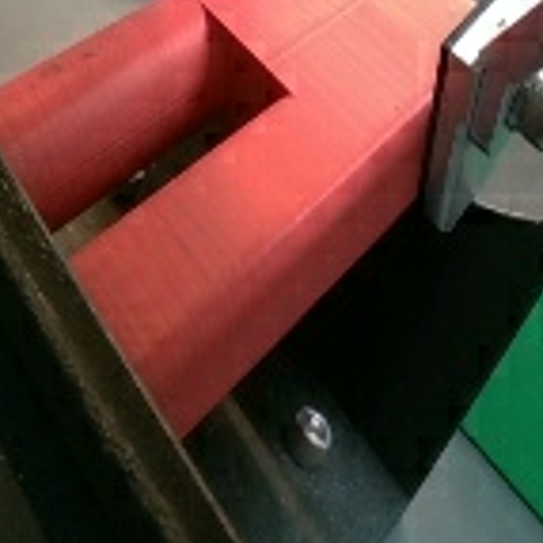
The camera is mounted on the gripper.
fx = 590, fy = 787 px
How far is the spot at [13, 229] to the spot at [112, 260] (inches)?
0.8 in.

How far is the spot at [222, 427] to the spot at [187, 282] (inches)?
1.5 in.

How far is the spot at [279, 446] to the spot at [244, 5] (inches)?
2.9 in.

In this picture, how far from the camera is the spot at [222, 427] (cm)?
12.7 cm.

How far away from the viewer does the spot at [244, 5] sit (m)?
0.128 m.

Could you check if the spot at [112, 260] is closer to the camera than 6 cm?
Nope.

